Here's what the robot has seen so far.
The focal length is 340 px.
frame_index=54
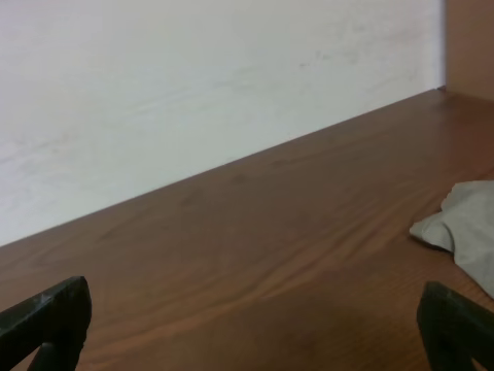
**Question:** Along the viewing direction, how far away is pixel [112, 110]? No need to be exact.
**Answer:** 0.54 metres

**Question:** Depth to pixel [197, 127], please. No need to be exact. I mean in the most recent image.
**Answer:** 0.59 metres

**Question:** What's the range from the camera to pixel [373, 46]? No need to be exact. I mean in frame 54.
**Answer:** 0.60 metres

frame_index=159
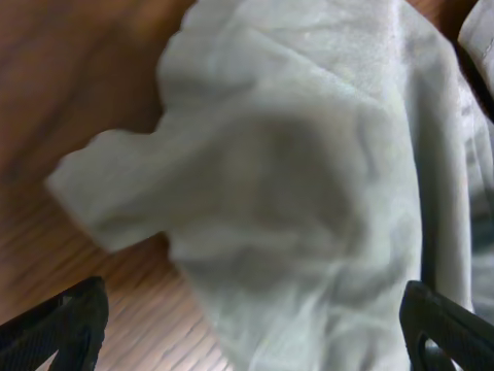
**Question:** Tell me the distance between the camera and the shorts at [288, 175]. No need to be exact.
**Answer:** 0.10 metres

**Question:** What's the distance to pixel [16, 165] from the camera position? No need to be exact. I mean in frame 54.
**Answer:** 0.54 metres

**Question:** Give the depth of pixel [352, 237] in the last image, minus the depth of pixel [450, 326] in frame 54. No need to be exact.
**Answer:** 0.03 metres

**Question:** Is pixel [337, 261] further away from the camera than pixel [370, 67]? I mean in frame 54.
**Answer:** no

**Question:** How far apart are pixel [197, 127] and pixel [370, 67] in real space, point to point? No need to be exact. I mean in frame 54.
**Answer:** 0.34 metres

